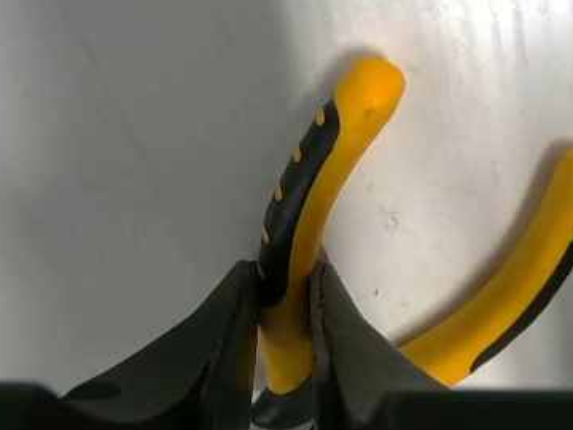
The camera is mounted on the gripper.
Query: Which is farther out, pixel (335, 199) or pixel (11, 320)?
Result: Pixel (11, 320).
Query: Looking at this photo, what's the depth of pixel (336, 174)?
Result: 12.5 cm.
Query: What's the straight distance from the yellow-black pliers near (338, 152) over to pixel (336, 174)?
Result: 0.5 cm.
